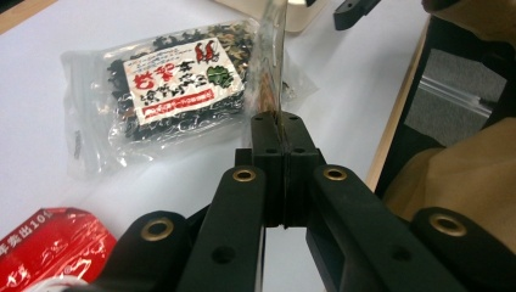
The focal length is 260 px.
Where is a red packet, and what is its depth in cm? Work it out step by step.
Location: (48, 240)
Edge pixels: (50, 208), (59, 275)
Span in the image = √((59 - 50)² + (275 - 208)²) = 68 px
Physical span ≈ 5.3 cm
Depth = focal length · physical span / span in the image = 260 · 5.3 / 68 = 20.3 cm
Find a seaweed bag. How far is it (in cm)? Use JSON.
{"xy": [170, 85], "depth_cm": 29.9}
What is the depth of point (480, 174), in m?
0.246
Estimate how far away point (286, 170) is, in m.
0.089
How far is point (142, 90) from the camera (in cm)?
29.5
